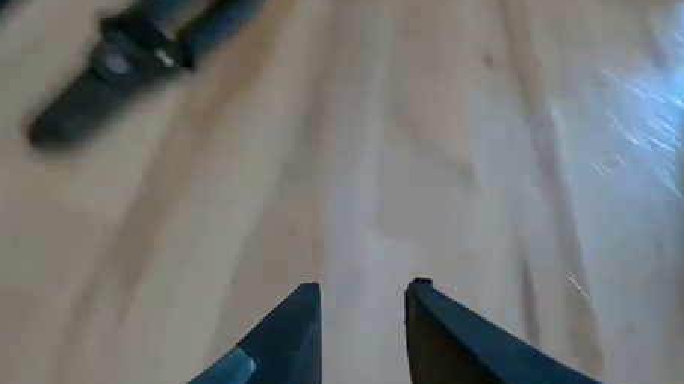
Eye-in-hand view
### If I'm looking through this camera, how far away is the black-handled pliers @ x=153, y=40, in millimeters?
Its depth is about 225 mm.

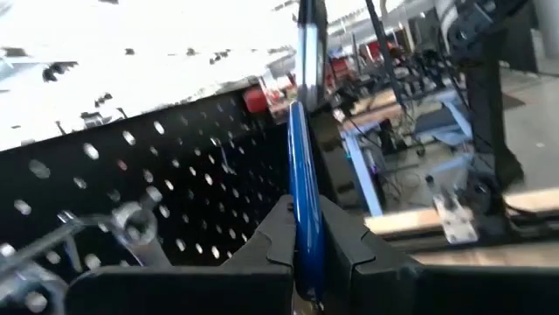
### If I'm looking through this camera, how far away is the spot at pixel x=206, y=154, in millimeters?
Its depth is about 228 mm.

